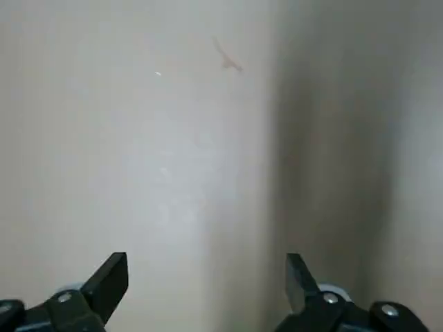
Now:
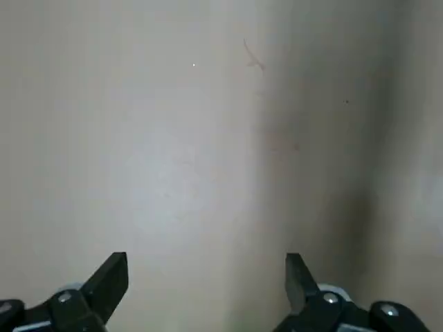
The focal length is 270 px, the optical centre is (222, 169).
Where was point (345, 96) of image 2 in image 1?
[346, 100]
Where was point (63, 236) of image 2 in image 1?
[44, 266]
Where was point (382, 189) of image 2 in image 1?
[398, 210]
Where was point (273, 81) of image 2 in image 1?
[255, 87]
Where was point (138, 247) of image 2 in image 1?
hidden
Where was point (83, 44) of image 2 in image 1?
[38, 61]
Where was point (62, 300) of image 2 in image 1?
on the gripper
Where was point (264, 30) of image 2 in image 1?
[241, 26]
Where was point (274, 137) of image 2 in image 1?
[261, 153]
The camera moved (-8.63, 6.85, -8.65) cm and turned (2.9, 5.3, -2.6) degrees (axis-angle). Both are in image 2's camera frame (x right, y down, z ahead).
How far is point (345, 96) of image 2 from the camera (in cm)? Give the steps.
Same point in image 1: (346, 100)
Lens distortion: small
Without the rotation = (346, 100) rotated by (-2.9, -5.3, 2.6) degrees = (318, 121)
Shift in x = 318 - 345 = -27 px
Pixels from centre = 318 - 222 = 96 px
Depth = (focal length * move right - pixels from centre * move ahead) / shift = (270 * (-8.63) - 96 * (-8.65)) / (-27) = (-2330.1 - (-830.4)) / (-27) = -1499.7 / (-27) = 55.5 cm
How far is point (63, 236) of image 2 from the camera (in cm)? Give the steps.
Same point in image 1: (44, 266)
Lens distortion: small
Without the rotation = (44, 266) rotated by (-2.9, -5.3, 2.6) degrees = (-4, 280)
Shift in x = -4 - 63 = -67 px
Pixels from centre = -4 - 222 = -226 px
Depth = (focal length * move right - pixels from centre * move ahead) / shift = (270 * (-8.63) - (-226) * (-8.65)) / (-67) = (-2330.1 - 1954.9) / (-67) = -4285 / (-67) = 64.0 cm
